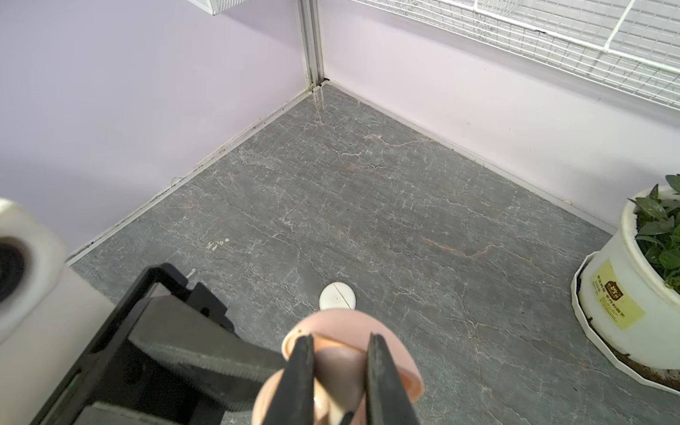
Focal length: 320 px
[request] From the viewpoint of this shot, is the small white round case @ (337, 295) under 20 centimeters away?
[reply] No
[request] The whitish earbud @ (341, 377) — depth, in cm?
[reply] The whitish earbud @ (341, 377) lies at roughly 9.5 centimeters from the camera.
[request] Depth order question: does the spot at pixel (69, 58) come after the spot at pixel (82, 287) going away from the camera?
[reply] Yes
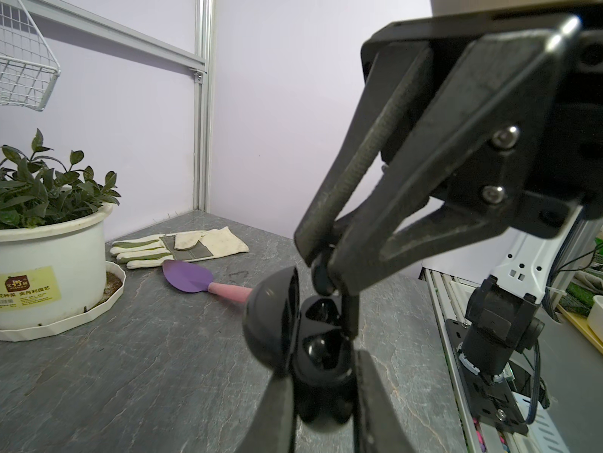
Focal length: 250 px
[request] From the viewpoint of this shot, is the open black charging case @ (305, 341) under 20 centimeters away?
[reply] Yes
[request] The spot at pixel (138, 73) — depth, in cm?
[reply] The spot at pixel (138, 73) lies at roughly 58.7 centimeters from the camera.
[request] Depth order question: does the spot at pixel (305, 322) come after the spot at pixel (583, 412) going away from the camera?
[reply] No
